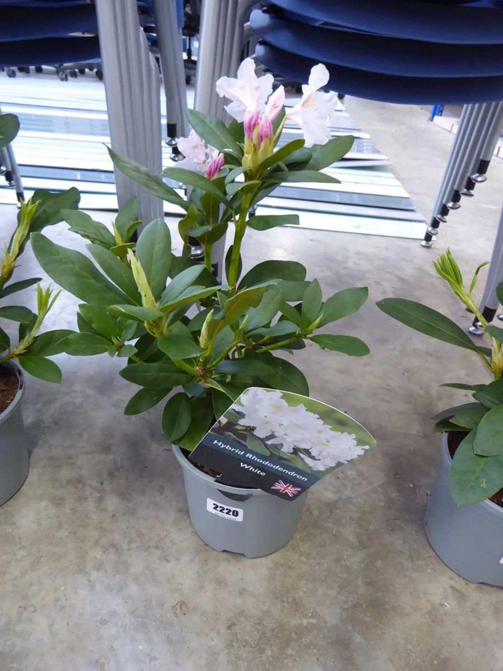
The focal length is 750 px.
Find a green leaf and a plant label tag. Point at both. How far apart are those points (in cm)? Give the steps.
Green leaf: at (426, 320), depth ≈ 97.1 cm
Plant label tag: at (279, 443), depth ≈ 79.0 cm
Offset in the image plane ≈ 23.6 cm
Depth offset = 97.1 - 79.0 = 18.1 cm
Straight-line distance = √(offset in the image plane² + depth offset²) = √(23.6² + 18.1²) = 29.7 cm
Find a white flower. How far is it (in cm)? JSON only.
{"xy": [314, 107], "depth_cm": 73.0}
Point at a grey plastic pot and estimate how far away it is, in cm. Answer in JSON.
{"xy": [237, 514], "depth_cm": 93.5}
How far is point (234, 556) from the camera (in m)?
1.008
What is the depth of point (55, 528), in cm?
101.7
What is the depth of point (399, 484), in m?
1.134
